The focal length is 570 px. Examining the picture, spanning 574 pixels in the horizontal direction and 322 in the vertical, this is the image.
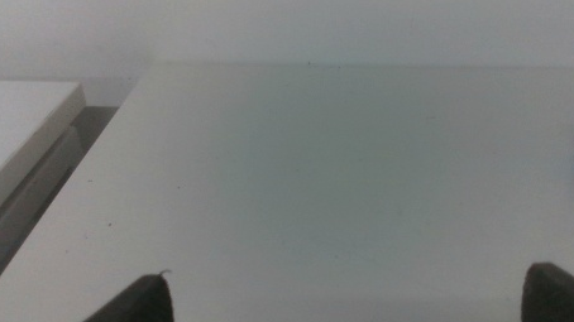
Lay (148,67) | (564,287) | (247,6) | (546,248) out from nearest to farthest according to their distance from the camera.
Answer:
(564,287)
(546,248)
(247,6)
(148,67)

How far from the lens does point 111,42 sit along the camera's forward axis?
0.62 meters

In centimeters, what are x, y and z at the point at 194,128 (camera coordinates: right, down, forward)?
(-8.1, -2.9, 50.9)

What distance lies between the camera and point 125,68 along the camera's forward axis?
0.63 meters

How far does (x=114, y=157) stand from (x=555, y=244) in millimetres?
336

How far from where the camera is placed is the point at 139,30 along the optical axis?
60.9cm

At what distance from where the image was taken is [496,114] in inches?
20.30

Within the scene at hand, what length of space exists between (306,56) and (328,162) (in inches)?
7.58

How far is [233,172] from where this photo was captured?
0.45 m

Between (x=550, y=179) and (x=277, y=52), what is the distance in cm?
30.9

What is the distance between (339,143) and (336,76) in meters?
0.14

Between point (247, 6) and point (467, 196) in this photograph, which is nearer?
point (467, 196)

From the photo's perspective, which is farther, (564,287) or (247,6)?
(247,6)

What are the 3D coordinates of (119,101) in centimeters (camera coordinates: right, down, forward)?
(-18.5, -6.6, 65.3)

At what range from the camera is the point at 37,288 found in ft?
1.14

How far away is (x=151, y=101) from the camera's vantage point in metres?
0.56

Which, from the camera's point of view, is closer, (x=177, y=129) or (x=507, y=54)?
(x=177, y=129)

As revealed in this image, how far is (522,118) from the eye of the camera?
0.51 meters

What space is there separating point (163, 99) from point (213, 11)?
107 mm

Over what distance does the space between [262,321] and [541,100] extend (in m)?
0.37

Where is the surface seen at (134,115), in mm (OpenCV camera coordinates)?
(-137, -41, 531)

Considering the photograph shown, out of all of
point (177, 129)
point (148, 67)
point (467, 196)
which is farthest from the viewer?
point (148, 67)

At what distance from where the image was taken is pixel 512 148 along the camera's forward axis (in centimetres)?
46.6
